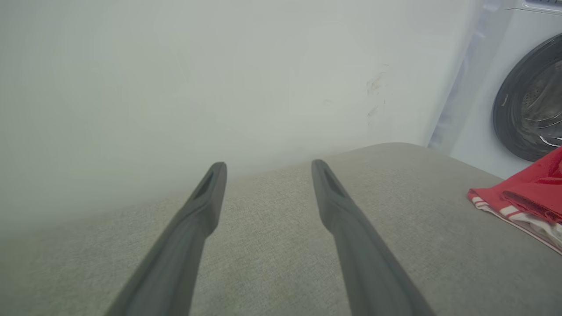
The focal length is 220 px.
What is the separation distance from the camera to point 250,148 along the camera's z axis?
1.697ft

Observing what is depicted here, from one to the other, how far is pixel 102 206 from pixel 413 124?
1007 mm

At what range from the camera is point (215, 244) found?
0.217 m

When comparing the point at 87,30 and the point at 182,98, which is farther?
the point at 182,98

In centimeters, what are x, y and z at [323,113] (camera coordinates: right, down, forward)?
(12.1, -10.0, 59.3)

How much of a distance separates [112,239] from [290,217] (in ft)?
0.633

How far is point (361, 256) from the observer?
61mm

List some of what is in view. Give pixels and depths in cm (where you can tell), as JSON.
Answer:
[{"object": "white washing machine", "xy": [518, 101], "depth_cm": 76.1}, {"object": "pale wall", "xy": [219, 79], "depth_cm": 41.7}, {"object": "garment", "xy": [527, 193]}]

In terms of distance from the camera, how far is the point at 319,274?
0.630 ft

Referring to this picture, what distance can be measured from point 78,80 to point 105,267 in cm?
28.3

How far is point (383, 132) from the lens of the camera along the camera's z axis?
2.539ft

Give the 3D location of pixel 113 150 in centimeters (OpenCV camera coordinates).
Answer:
(-29.2, 0.1, 37.3)

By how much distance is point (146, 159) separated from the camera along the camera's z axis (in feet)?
1.334

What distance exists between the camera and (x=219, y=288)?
0.176 metres

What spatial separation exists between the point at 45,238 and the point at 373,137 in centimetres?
80.9

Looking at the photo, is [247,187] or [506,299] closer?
[506,299]

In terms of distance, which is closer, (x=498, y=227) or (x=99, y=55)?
(x=498, y=227)

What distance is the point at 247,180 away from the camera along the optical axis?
339 millimetres
